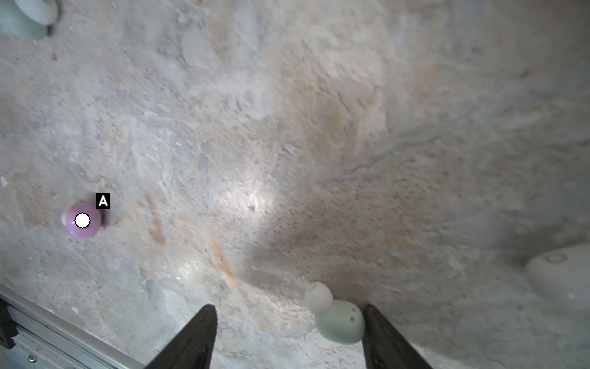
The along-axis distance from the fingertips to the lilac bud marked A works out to 36 millimetres.
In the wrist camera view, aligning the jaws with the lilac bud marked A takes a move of 117 millimetres to the left and 24 millimetres up.
